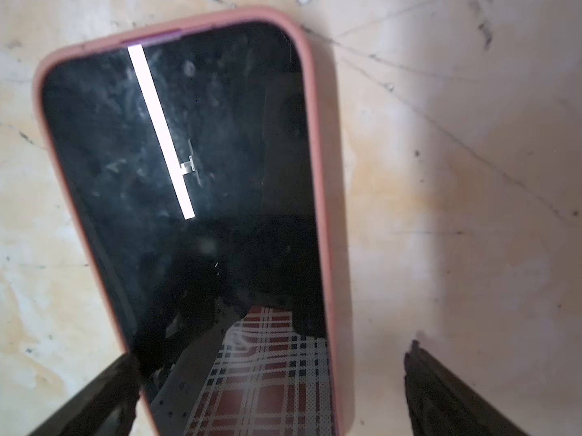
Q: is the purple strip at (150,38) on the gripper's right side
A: No
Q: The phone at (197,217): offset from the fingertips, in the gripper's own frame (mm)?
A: Left: 21 mm, up: 50 mm and forward: 14 mm
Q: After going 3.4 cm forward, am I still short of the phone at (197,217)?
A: No
